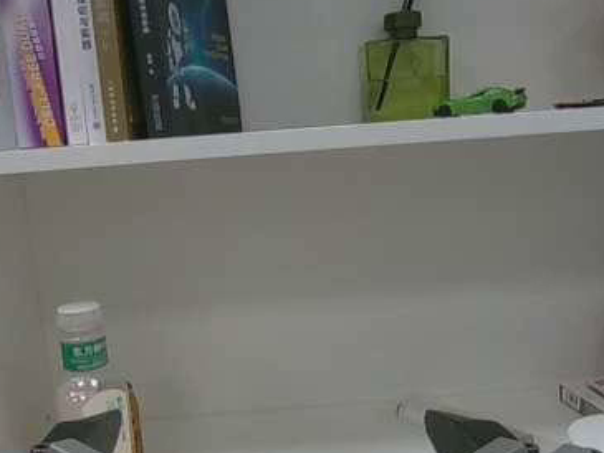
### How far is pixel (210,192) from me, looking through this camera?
76.4 centimeters

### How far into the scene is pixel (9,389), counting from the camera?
62.5 centimeters

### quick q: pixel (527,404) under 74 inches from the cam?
yes

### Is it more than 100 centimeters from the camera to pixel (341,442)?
no

